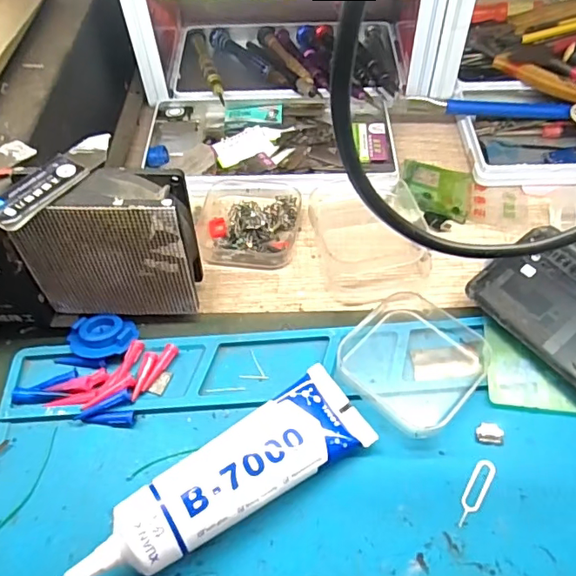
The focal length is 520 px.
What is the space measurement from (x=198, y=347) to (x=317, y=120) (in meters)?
0.21

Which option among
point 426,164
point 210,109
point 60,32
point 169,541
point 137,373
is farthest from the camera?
point 210,109

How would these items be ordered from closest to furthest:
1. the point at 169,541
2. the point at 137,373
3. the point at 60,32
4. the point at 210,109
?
the point at 169,541, the point at 137,373, the point at 60,32, the point at 210,109

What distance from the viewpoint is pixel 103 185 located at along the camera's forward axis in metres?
0.23

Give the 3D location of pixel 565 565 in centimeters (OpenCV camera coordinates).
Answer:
(11.5, 11.5, 21.6)

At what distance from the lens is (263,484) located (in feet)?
0.73

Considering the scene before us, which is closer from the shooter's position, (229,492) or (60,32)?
(229,492)

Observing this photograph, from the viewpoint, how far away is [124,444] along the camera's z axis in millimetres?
251

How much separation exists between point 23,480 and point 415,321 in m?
0.21

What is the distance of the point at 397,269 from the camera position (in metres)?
0.32

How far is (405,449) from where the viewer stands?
24.7cm

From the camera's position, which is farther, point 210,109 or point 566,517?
point 210,109

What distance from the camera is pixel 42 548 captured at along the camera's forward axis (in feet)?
0.74

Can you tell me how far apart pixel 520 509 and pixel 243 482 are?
0.12m

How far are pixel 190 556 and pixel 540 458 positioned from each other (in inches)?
6.48

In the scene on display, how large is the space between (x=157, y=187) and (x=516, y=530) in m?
0.22

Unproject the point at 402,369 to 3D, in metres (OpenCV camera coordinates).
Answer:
(0.059, 0.042, 0.268)

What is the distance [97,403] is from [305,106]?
0.902ft

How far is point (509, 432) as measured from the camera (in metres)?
0.25

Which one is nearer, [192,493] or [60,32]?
[192,493]

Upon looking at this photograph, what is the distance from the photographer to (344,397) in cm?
25.3

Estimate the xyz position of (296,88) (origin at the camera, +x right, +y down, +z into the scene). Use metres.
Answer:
(0.006, -0.152, 0.396)

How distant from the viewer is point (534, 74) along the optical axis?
387 mm
